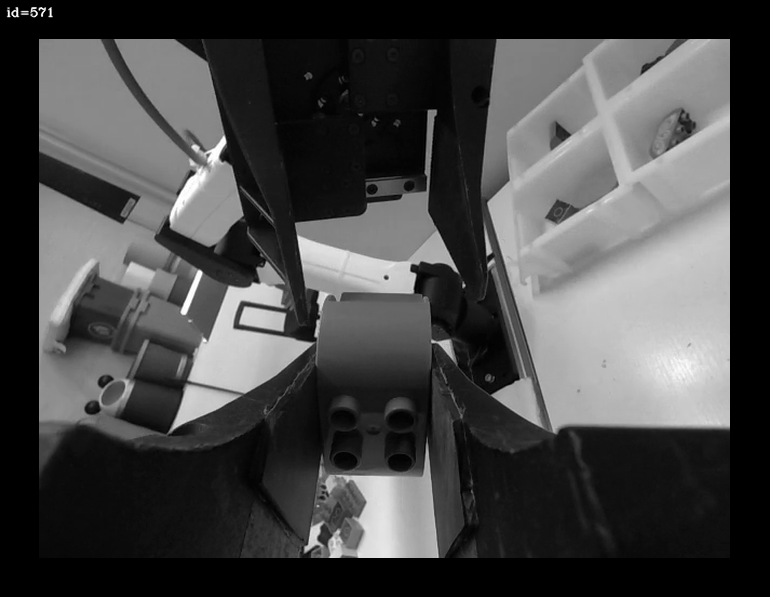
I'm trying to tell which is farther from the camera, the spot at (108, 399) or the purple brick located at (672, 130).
The spot at (108, 399)
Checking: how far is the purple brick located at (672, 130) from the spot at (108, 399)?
95.9 inches
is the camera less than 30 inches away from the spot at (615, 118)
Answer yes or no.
Yes
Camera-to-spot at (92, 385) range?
85.2 inches
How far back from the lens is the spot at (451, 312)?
21.2 inches
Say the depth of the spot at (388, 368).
4.5 inches
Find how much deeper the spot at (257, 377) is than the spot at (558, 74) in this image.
69.4 inches
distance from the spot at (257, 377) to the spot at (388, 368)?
96.7 inches
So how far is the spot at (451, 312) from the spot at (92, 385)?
92.1 inches
